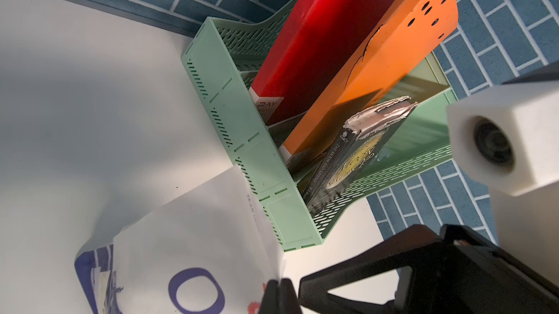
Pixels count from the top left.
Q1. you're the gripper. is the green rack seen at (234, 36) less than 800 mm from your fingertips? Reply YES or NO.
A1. YES.

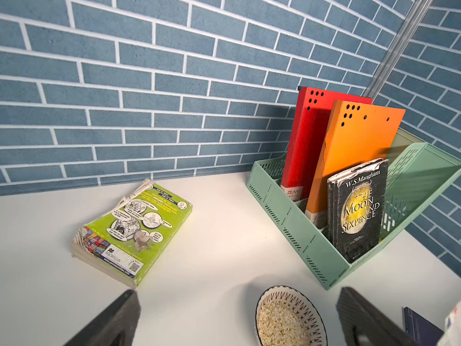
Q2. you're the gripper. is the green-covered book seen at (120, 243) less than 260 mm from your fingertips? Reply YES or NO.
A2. NO.

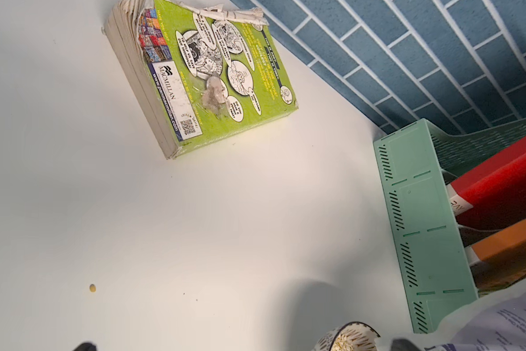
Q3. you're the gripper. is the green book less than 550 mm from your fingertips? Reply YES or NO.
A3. YES.

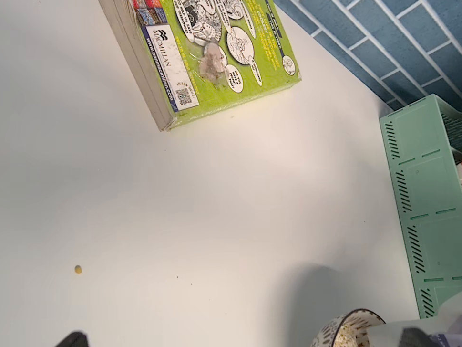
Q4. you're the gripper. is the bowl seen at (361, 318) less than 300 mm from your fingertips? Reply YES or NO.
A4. YES.

